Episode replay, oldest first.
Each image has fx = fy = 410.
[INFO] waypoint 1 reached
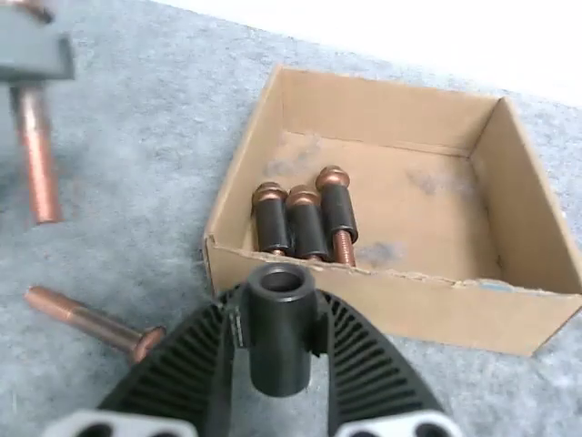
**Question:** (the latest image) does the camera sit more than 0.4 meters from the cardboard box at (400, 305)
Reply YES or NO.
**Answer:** NO

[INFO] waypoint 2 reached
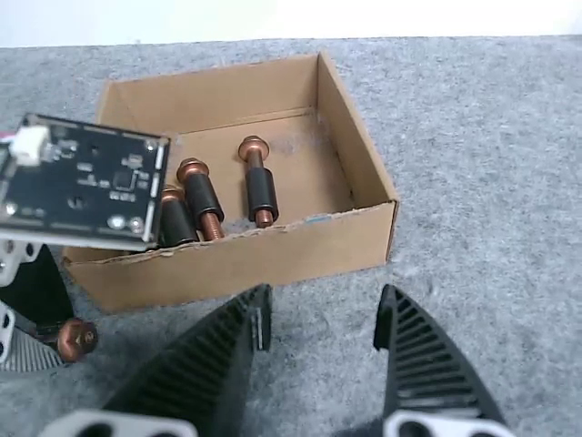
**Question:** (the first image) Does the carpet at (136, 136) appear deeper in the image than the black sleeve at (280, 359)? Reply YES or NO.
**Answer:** YES

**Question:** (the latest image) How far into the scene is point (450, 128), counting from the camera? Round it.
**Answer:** roughly 0.31 meters

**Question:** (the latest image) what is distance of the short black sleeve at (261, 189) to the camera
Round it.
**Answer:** roughly 0.25 meters

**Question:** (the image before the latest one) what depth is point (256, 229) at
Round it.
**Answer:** roughly 0.22 meters

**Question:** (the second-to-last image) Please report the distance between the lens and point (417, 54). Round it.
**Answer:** roughly 0.40 meters

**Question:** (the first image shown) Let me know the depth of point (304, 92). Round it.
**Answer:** roughly 0.28 meters

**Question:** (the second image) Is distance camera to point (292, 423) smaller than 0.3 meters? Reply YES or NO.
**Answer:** YES

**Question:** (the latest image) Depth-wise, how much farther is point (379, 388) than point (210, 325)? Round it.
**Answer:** roughly 0.08 meters

